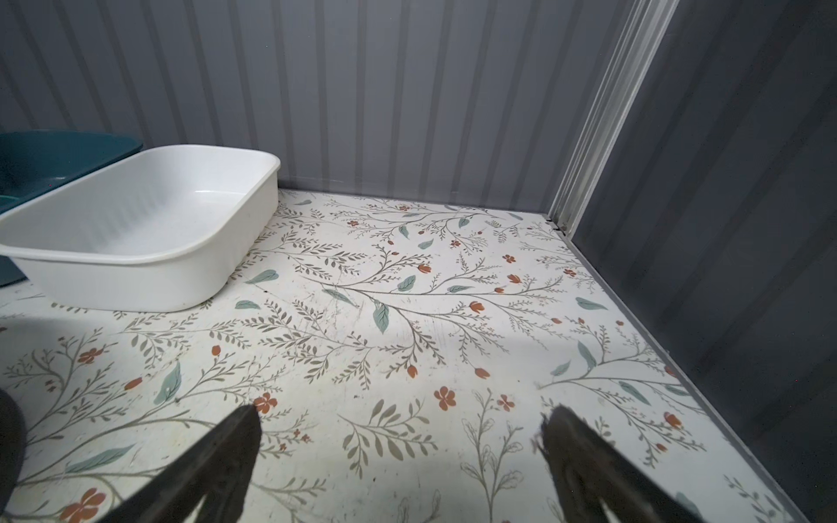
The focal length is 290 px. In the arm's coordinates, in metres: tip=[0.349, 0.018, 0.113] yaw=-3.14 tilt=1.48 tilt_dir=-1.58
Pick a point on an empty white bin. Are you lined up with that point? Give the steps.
Empty white bin: pixel (135, 266)
Going straight down, the gripper lands: below the picture
Error right in the picture: about -0.187 m
Error up in the picture: about 0.125 m
Picture right, in the arm's axes = (cos(yaw), sin(yaw)) = (cos(-3.14), sin(-3.14)) = (-1.000, -0.002)
Picture up, in the arm's axes = (-sin(yaw), cos(yaw)) = (0.002, -1.000)
Move = error right * picture right + error up * picture up = -0.187 * (-1.000, -0.002) + 0.125 * (0.002, -1.000) = (0.187, -0.125) m
Goal = tip + move = (0.349, 0.018) + (0.187, -0.125) = (0.536, -0.107) m
Distance to move = sqrt(0.187^2 + (-0.125)^2) = 0.225 m
Lined up (within 0.02 m)? 0.225 >= 0.02, so no
